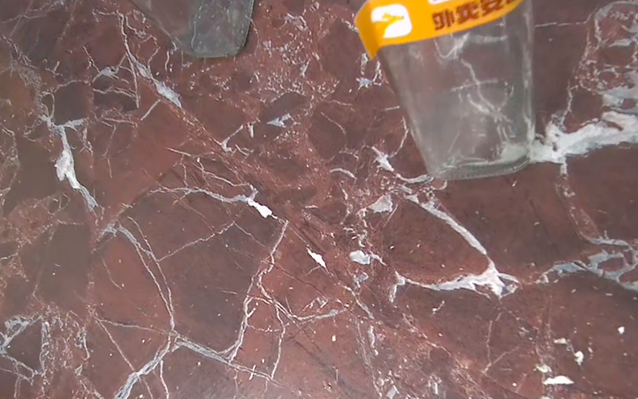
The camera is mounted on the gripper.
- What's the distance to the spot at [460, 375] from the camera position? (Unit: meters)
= 0.243
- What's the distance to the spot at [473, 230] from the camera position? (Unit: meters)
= 0.262
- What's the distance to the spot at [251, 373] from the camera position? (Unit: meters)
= 0.288
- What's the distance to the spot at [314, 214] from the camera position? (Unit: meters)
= 0.302
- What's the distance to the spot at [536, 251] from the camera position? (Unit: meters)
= 0.247
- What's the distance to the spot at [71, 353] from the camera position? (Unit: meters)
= 0.349
